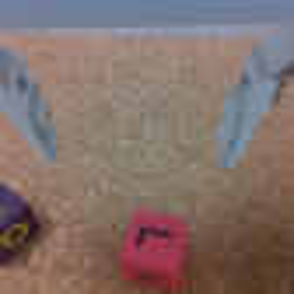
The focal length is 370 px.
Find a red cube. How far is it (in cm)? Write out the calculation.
Location: (152, 253)
Edges: (125, 243), (180, 255)
Size in the image = sqrt((180 - 125)**2 + (255 - 243)**2) = 56 px
Real size ~ 3.2 cm
Distance from the camera = focal length * real size / size in the image = 370 * 3.2 / 56 = 21.1 cm
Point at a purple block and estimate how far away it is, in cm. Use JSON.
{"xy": [19, 225], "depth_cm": 23.8}
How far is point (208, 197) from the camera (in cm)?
27.2
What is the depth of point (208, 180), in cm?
28.1
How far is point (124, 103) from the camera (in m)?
0.335
